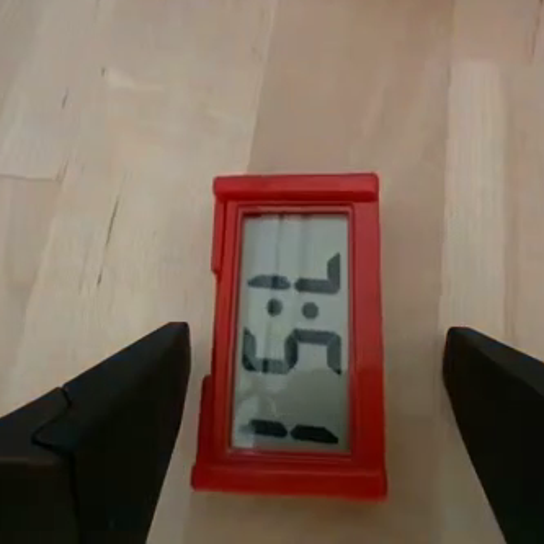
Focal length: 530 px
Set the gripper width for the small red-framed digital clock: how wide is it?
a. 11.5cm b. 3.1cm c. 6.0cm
b
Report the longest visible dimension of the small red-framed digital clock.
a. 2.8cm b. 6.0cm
b
